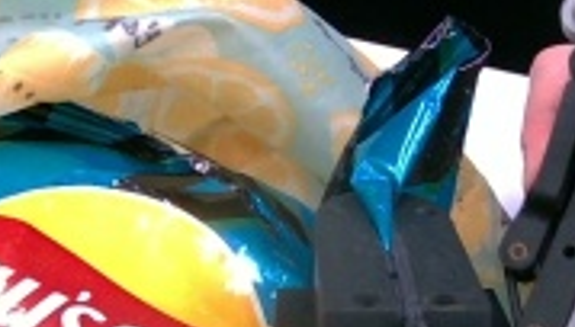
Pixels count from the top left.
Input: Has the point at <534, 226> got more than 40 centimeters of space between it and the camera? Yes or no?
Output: no
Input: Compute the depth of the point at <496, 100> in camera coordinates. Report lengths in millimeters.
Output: I'd say 378 millimeters.
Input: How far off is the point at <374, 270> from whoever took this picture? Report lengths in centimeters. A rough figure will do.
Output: Looks like 9 centimeters.
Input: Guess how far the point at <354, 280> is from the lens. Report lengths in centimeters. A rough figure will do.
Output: 8 centimeters, roughly.
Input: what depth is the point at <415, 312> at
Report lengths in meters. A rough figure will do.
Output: About 0.08 meters.
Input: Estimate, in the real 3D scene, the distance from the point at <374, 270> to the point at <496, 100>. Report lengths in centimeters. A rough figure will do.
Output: Around 31 centimeters.
